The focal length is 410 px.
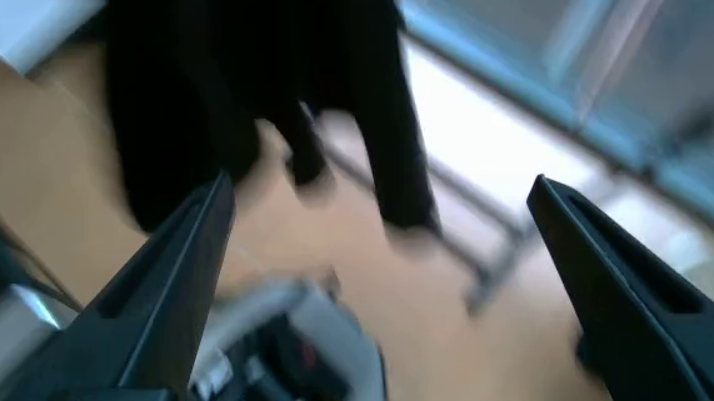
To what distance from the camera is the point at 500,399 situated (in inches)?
34.31

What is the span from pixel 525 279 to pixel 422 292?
253mm

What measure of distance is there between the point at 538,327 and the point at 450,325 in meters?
0.198

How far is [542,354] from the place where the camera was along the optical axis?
0.899 meters

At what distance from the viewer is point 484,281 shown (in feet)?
3.209

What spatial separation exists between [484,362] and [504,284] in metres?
0.189

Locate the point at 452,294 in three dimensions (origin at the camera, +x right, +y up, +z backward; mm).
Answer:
(228, -225, -969)

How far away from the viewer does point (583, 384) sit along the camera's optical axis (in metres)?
0.869

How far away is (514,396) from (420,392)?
0.665ft

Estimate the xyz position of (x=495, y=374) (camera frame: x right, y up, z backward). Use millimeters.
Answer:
(309, -387, -892)

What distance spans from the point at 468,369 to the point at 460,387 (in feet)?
0.143

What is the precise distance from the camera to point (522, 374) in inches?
34.96

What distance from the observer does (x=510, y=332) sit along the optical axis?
3.028 feet

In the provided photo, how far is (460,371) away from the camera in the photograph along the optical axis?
0.895m

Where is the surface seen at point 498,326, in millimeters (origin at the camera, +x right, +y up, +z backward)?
(328, -294, -935)

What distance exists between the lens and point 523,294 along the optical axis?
95.3cm

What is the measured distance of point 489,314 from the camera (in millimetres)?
946

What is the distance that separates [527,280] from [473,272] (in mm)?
129
